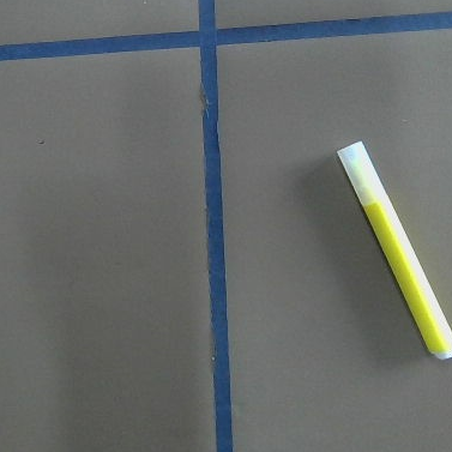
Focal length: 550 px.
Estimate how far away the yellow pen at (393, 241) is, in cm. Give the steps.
Physical size ≈ 13.2 cm
Endpoints: (349, 147), (448, 357)
Apparent size = √((448 - 349)² + (357 - 147)²) = 232 px
Depth = focal length × physical size / apparent size = 550 × 13.2 / 232 = 31.3 cm
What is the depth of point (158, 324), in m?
0.34
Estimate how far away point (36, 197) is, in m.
0.35
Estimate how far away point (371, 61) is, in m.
0.34
